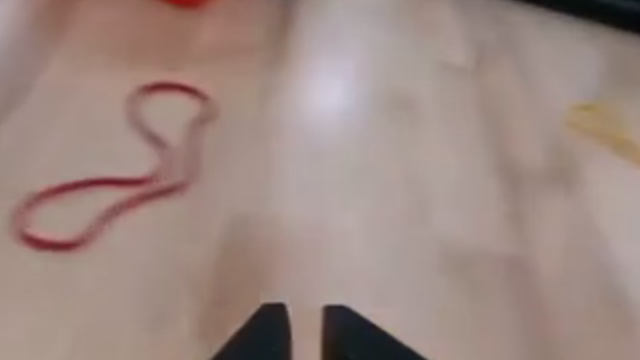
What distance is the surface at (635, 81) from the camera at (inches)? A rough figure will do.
21 inches.

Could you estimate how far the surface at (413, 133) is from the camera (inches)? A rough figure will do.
15 inches.

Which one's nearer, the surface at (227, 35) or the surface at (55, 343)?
The surface at (55, 343) is closest.

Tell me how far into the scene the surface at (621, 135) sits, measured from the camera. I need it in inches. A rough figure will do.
About 17 inches from the camera.

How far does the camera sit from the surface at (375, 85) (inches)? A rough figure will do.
I'd say 16 inches.

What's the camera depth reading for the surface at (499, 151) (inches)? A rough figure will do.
Looks like 15 inches.

